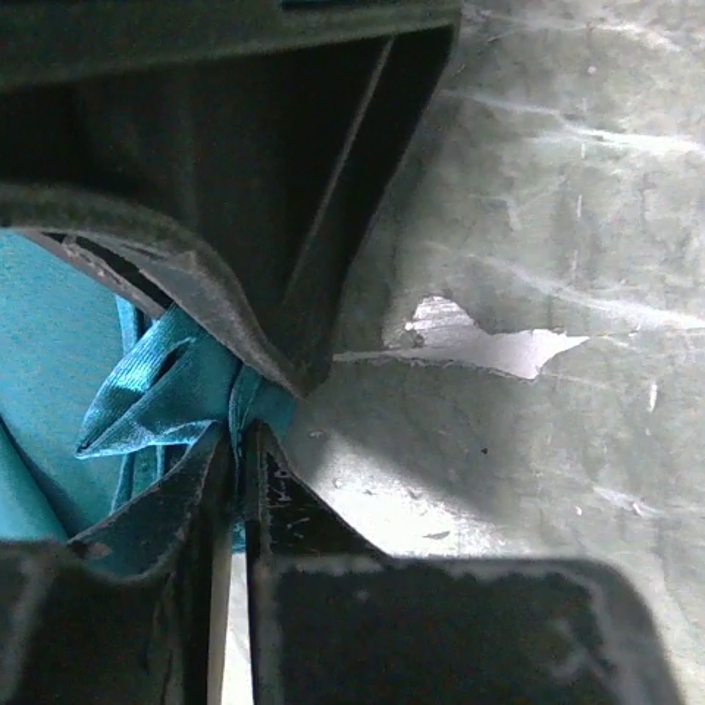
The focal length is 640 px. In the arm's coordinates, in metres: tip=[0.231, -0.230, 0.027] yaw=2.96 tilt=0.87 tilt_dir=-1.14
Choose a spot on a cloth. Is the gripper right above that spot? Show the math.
Cloth: pixel (172, 389)
Where the gripper would land: (283, 412)
Offset right in the picture ≈ 0.003 m
Offset up in the picture ≈ 0.016 m
Picture right, in the arm's axes = (cos(yaw), sin(yaw)) = (cos(2.96), sin(2.96)) = (-0.984, 0.181)
Picture up, in the arm's axes = (-sin(yaw), cos(yaw)) = (-0.181, -0.984)
Move = offset right × picture right + offset up × picture up = 0.003 × (-0.984, 0.181) + 0.016 × (-0.181, -0.984) = (-0.006, -0.015) m
New position = tip + move = (0.231, -0.230) + (-0.006, -0.015) = (0.225, -0.245) m
Distance to move = √((-0.006)² + (-0.015)²) = 0.016 m
Lined up (within 0.02 m)? 0.016 < 0.02, so yes
